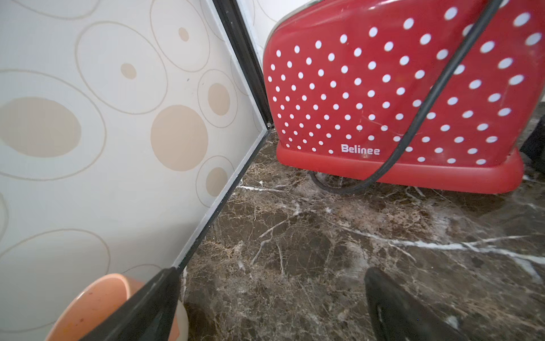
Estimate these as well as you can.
Laterally, the round orange mug @ column 112, row 289 lies away from the gripper tips by 0.156 m to the left.
The approach-axis offset between the TCP and the round orange mug @ column 112, row 289 is 0.056 m.
